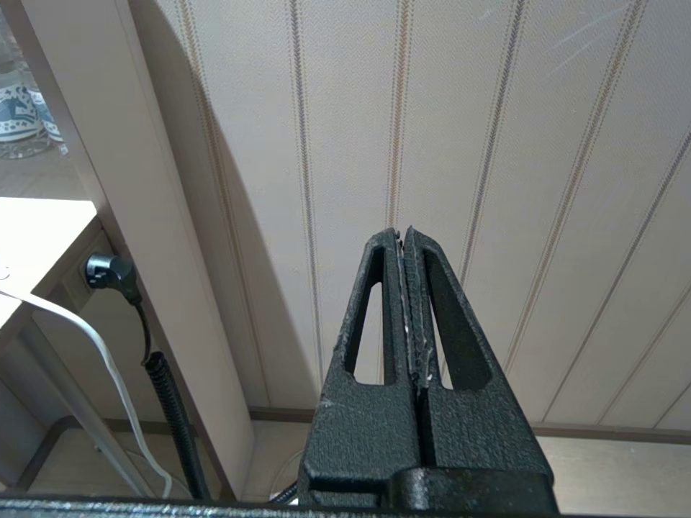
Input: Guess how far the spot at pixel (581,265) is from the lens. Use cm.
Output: I'd estimate 70.9 centimeters.
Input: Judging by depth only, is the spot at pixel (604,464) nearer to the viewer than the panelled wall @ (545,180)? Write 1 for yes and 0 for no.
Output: 0
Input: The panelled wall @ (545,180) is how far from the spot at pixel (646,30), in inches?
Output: Close to 7.9 inches.
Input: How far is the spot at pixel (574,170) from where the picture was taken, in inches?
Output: It's 23.7 inches away.
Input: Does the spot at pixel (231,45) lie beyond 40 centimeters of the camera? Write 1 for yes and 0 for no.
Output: 1
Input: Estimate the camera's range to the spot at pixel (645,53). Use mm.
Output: Around 499 millimeters.
